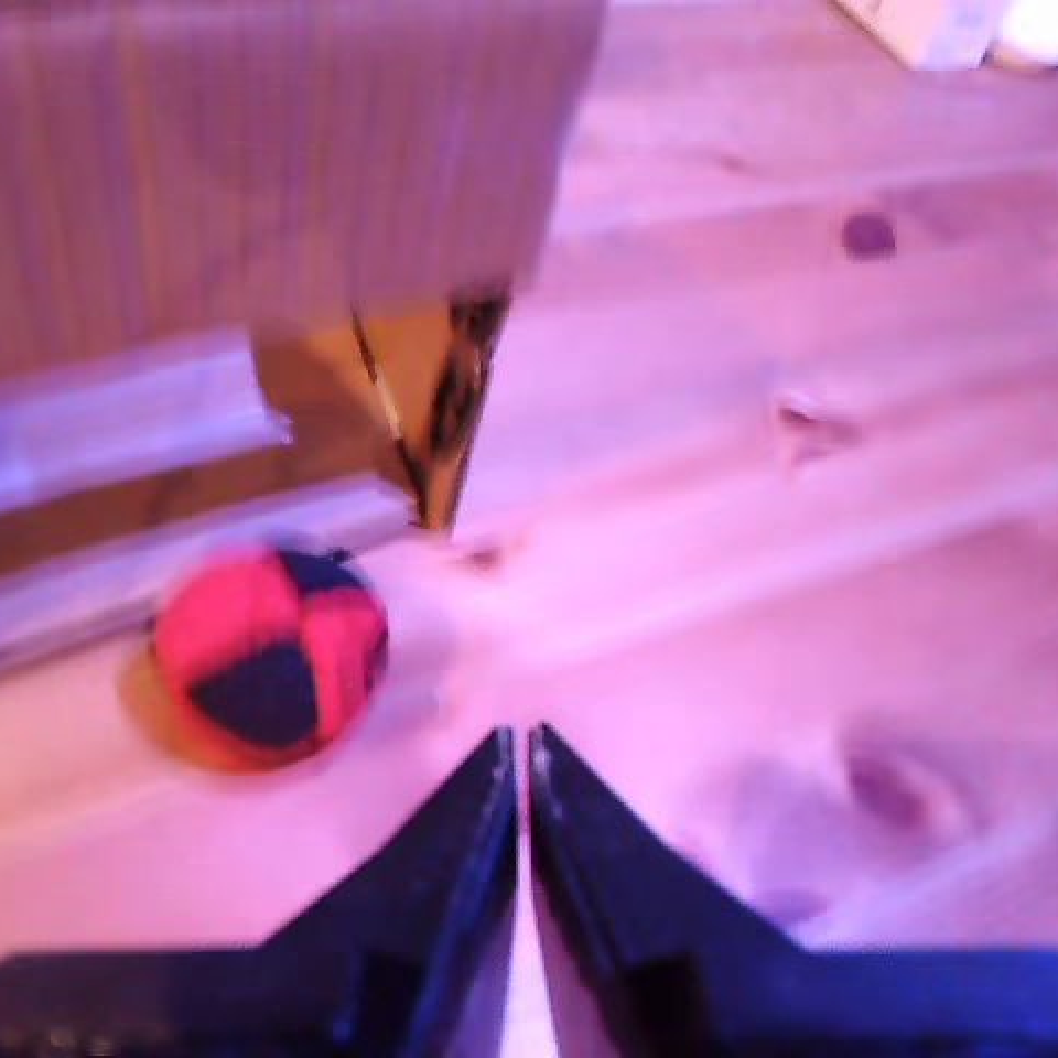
Input: Please check if the ball's width goes beyond 0.03 m. (Y/N)
Output: Y
Input: Estimate depth: the ball. Use a full sentence.
Output: The distance from the camera to the ball is 0.239 m.
